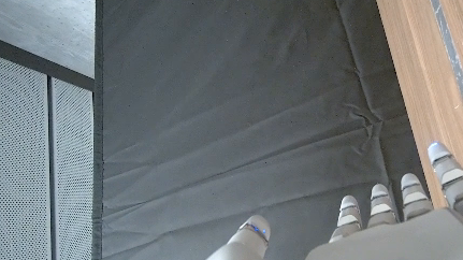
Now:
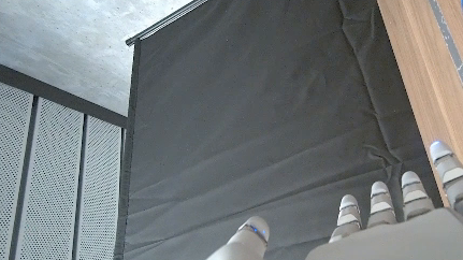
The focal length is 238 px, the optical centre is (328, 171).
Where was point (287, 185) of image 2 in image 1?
[268, 145]
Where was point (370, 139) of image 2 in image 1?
[351, 97]
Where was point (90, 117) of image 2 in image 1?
[55, 80]
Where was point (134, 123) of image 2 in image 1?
[102, 82]
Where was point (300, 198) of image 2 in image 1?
[281, 158]
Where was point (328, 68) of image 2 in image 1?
[309, 22]
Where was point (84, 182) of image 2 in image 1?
[55, 147]
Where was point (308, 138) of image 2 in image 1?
[289, 97]
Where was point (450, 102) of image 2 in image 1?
[429, 52]
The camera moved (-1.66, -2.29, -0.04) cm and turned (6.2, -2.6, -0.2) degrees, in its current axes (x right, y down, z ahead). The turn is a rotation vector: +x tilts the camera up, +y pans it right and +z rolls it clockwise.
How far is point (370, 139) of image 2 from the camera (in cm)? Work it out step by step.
Match in image 1: (351, 97)
Lens distortion: small, but non-square pixels can throw off triangulation
Depth by eye ≈ 50.3 cm
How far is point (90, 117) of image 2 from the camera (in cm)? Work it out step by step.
Match in image 1: (55, 80)
Lens distortion: small, but non-square pixels can throw off triangulation
Depth by eye ≈ 116.4 cm
